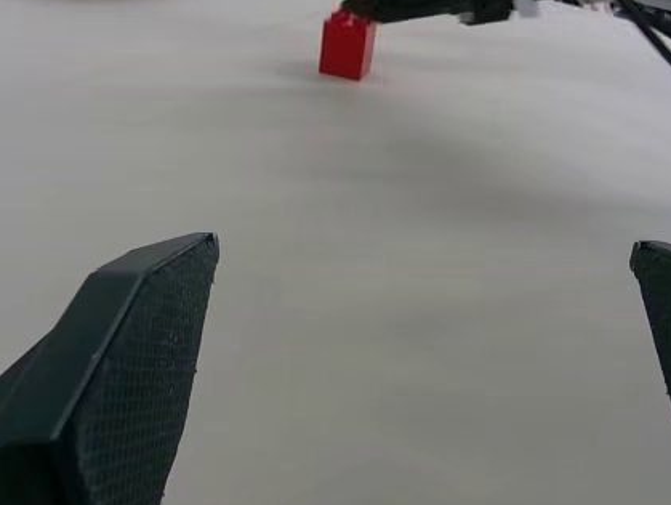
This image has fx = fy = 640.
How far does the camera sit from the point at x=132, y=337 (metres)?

0.072m.

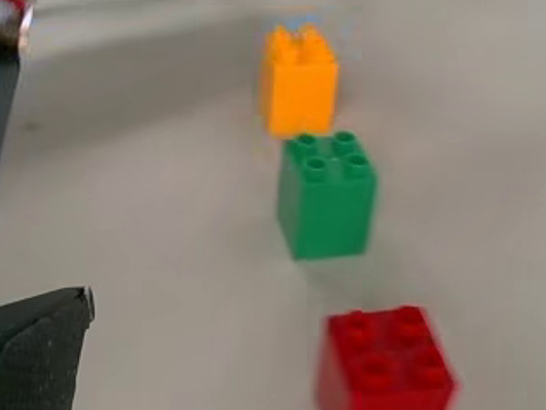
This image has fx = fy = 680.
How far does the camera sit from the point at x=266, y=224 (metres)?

0.293m.

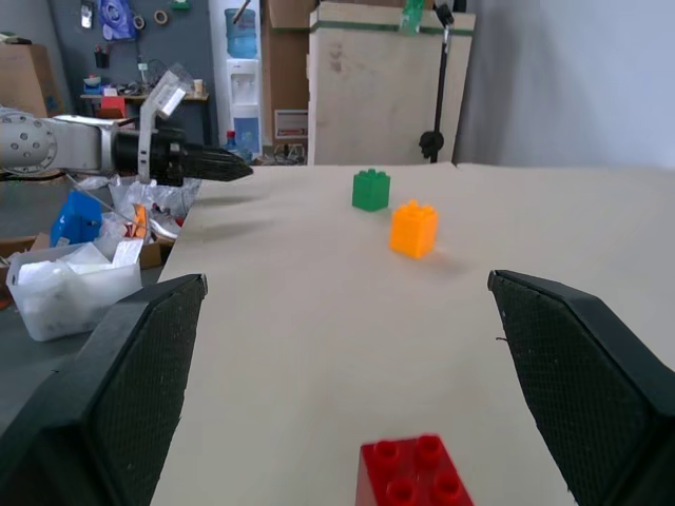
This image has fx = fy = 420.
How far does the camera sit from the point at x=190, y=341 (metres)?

0.093m.

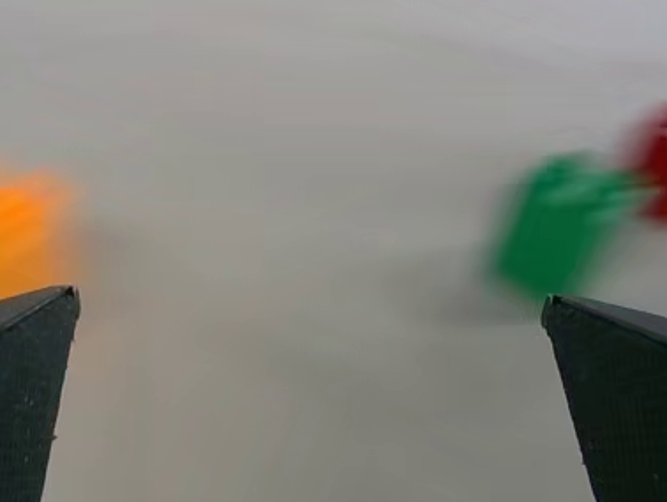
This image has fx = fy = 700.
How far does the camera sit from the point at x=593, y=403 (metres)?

0.092m.

